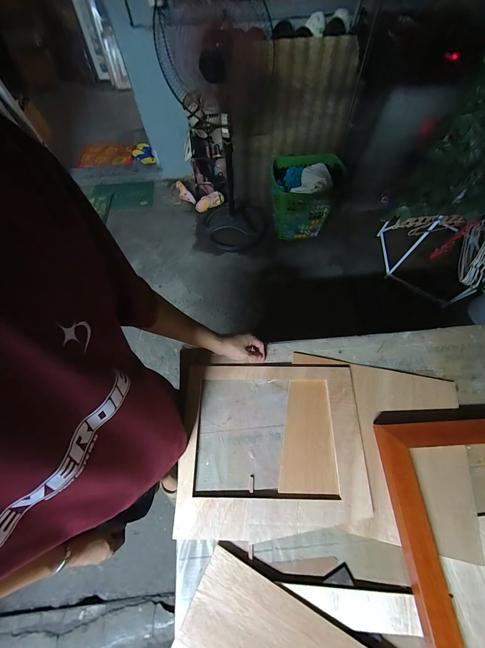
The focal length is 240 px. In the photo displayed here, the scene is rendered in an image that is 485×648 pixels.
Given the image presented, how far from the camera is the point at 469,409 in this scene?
0.577 meters

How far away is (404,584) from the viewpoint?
0.448 meters

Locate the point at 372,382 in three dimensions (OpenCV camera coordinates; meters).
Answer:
(0.326, 0.147, 0.595)

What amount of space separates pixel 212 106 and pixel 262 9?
0.395 metres

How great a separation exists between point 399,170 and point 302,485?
1.646 meters

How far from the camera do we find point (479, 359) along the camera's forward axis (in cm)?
62.5

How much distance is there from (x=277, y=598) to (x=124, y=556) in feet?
3.397

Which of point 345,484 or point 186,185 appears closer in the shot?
point 345,484

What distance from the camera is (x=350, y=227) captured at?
5.599 feet

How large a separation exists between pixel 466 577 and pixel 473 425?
0.918 feet

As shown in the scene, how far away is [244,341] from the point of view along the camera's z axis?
1.838 ft

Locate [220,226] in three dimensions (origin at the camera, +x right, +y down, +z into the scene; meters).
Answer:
(-0.160, -0.701, 1.709)

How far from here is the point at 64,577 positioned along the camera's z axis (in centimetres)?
105.3

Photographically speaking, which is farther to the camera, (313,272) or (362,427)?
(313,272)

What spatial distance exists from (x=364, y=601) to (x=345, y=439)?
27.0 cm

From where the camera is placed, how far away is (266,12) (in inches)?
39.35

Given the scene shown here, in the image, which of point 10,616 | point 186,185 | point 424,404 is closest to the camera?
point 424,404

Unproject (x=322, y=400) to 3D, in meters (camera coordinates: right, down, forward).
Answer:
(0.196, 0.186, 0.580)

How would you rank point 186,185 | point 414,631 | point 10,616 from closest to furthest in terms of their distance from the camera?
point 414,631
point 10,616
point 186,185

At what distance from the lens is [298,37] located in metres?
1.203

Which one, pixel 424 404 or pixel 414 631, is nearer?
pixel 414 631

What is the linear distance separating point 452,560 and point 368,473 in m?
0.202

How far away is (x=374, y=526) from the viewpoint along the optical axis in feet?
1.584
